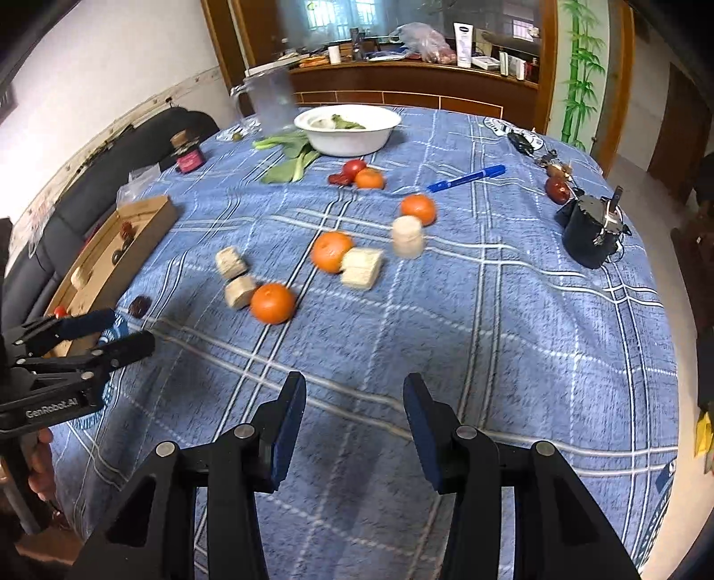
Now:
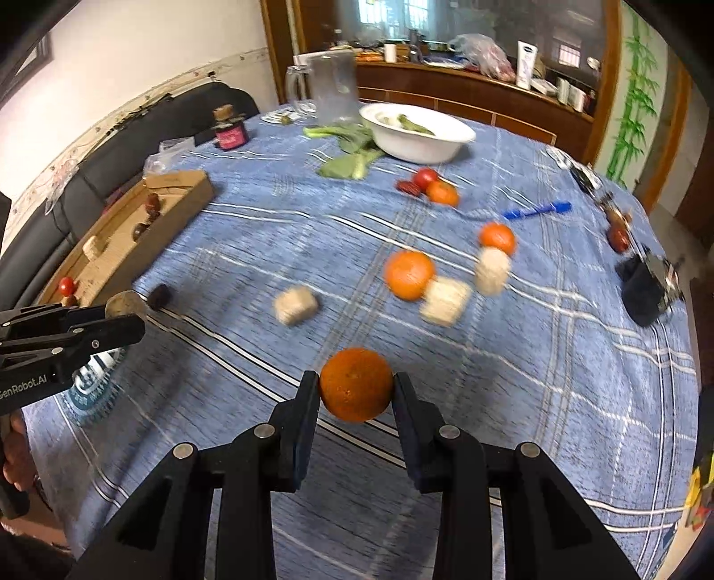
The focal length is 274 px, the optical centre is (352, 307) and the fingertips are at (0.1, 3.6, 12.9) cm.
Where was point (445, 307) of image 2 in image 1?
[359, 272]
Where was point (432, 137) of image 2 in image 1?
[361, 130]
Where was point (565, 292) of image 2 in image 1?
[490, 245]
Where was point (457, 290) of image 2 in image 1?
[370, 255]
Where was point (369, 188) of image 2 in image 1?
[305, 187]
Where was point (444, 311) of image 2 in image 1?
[359, 276]
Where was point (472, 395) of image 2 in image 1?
[393, 344]
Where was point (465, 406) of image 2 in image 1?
[386, 354]
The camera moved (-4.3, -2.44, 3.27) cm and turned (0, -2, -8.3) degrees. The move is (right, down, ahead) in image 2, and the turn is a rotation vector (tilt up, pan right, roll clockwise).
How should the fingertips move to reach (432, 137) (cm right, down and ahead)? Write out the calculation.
Match in image 1: (361, 130)
Lens distortion: too large to triangulate
Depth by eye ≈ 25.0 cm
Right of the camera ≈ 8.8 cm
Down from the camera ≈ -18.8 cm
From the fingertips = (right, down, depth) − fingertips = (8.8, -18.8, 25.0) − (0.1, 3.6, 12.9) = (8.7, -22.4, 12.1) cm
Would closing now pinch that exact spot? no
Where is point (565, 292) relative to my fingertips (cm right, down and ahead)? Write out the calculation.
Match in image 1: (490, 245)
Lens distortion: too large to triangulate
Depth by eye ≈ 18.0 cm
Right of the camera ≈ 18.0 cm
Down from the camera ≈ -1.2 cm
From the fingertips = (right, down, depth) − fingertips = (18.0, -1.2, 18.0) − (0.1, 3.6, 12.9) = (17.9, -4.8, 5.1) cm
Would closing now pinch that exact spot? no
